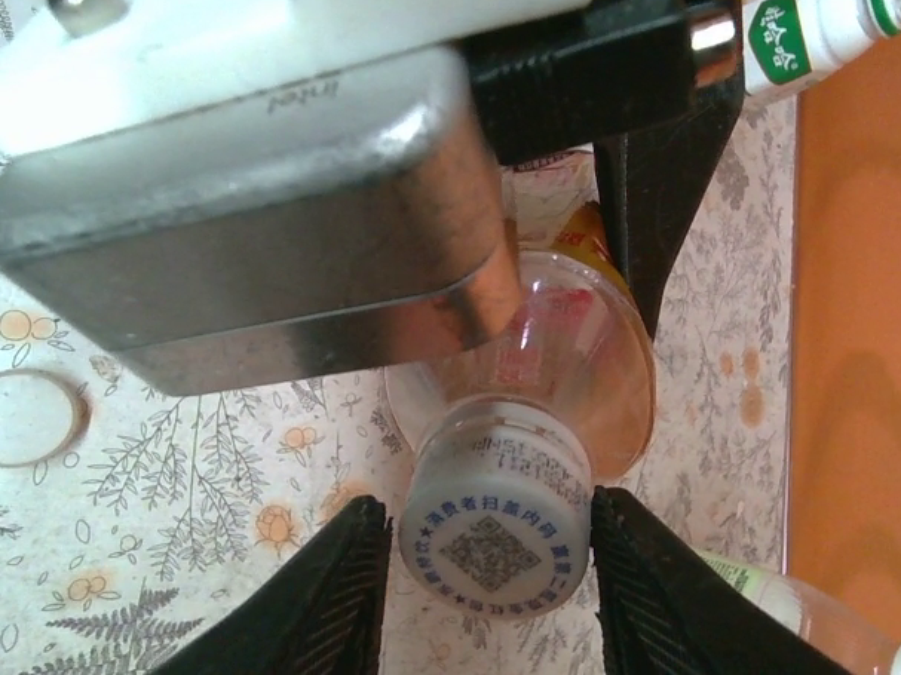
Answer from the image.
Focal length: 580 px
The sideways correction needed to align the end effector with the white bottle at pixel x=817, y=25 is one hundred eighty-five millimetres to the right.
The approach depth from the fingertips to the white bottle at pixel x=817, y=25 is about two hundred eighty-seven millimetres.
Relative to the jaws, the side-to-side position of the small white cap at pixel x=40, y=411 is one hundred eighty-four millimetres to the left.
